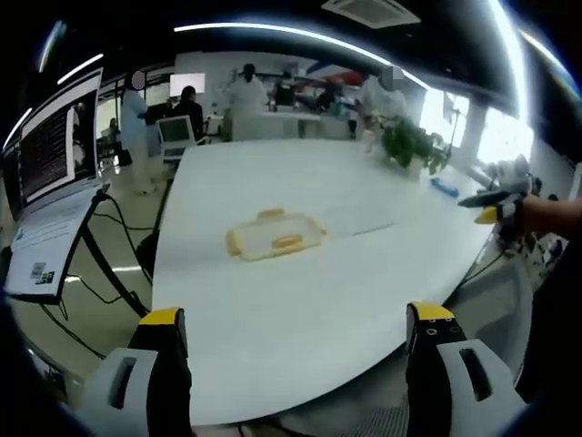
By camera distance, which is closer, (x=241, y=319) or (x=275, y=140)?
(x=241, y=319)

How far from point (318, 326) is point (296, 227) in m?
0.232

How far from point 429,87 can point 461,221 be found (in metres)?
5.339

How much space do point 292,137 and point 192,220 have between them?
970 mm

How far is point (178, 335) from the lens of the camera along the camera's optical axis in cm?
7.3

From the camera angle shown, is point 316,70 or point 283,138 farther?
point 316,70

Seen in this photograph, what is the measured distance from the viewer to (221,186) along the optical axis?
0.568m

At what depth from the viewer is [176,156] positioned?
1.689m

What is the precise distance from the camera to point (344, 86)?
3.769m

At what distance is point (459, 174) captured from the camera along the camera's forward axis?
1279mm

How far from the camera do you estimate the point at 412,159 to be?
2.583 feet

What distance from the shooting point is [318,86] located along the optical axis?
3641 mm

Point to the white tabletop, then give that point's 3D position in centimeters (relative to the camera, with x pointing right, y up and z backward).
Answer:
[300, 309], at (0.6, -13.7, -26.9)

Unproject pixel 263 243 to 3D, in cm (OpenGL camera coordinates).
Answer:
(-6.5, -4.7, -37.5)

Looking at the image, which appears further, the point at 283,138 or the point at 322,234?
the point at 283,138

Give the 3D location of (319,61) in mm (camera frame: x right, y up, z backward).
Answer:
(545, 3690, -3379)

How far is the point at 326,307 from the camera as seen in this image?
0.905 feet

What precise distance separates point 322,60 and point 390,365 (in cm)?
509.4

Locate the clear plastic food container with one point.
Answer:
(275, 235)
